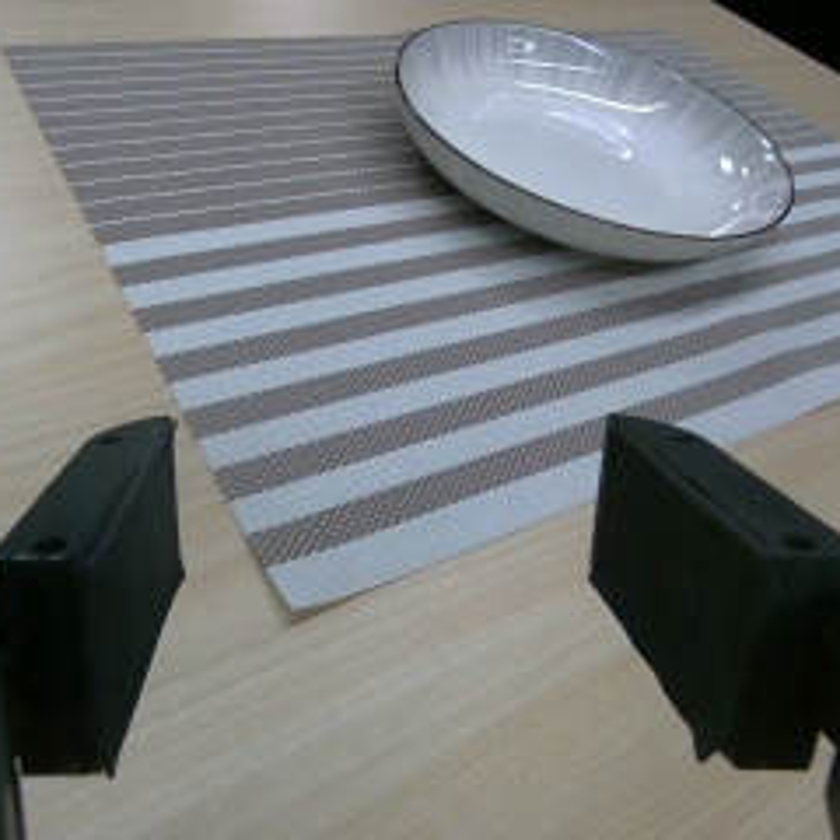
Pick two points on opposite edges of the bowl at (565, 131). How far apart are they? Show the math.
True size ≈ 17.3 cm
Opposite edges: (396, 67), (779, 221)
Apparent size = √((779 − 396)² + (221 − 67)²) = 413 px
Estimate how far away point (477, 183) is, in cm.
28.9
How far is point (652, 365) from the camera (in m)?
0.28
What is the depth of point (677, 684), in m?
0.08
